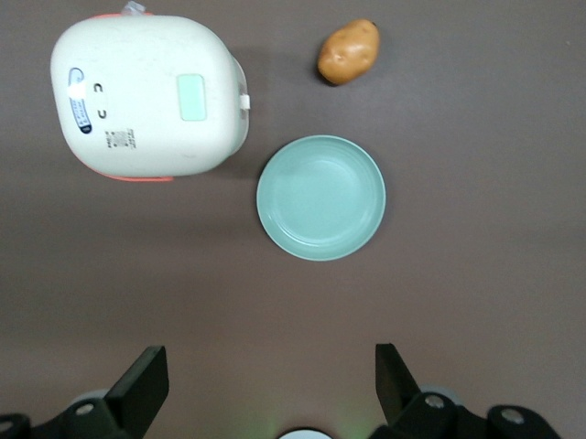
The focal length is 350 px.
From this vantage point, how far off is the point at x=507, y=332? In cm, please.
Around 62.4 centimeters

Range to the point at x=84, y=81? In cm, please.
Around 34.7 centimeters

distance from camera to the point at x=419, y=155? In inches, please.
Around 21.5 inches

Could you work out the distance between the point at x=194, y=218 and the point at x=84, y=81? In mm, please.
Around 267 millimeters

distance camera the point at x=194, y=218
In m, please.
Around 0.574 meters

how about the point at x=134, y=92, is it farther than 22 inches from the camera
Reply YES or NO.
NO

